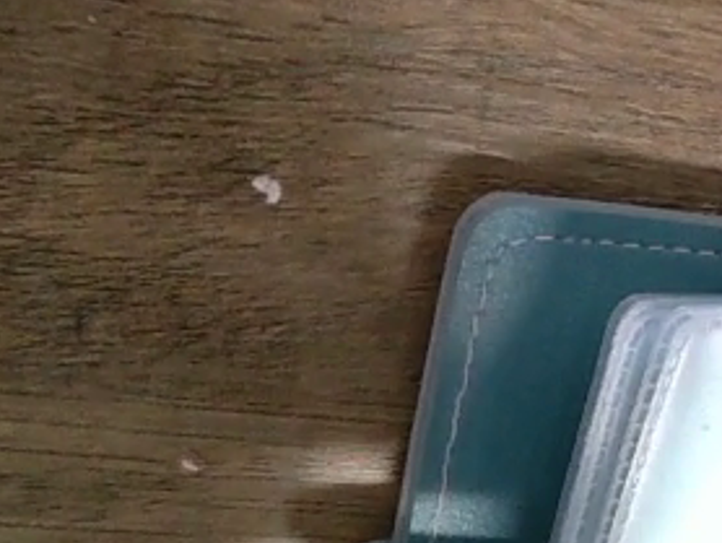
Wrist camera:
Work out how far the spot at pixel (606, 32) is from the camera's viewpoint.

0.10 m.

Need depth of the spot at pixel (305, 450) from the camera.

0.11 m.

distance from camera to the spot at pixel (476, 541)?

0.11 m.

Checking: how far is the spot at pixel (63, 172) from my camera right now?

0.09 m.

How far off is the spot at pixel (650, 24) from whoever took this picture?

0.10 m.

How far does the camera sit from the spot at pixel (601, 466)?

0.10 m.

